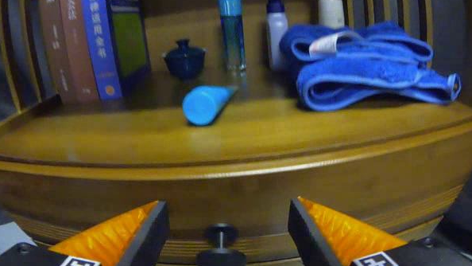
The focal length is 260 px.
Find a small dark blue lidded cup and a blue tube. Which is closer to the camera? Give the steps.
Small dark blue lidded cup: pixel (184, 60), depth ≈ 38.9 cm
Blue tube: pixel (206, 104), depth ≈ 22.4 cm
Comparison: 22.4 < 38.9
Answer: blue tube
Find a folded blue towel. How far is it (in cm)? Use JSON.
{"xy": [368, 66], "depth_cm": 20.5}
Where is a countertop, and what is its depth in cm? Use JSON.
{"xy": [125, 134], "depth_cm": 22.4}
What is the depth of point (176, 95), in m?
0.334
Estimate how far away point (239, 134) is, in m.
0.203
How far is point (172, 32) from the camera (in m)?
0.493
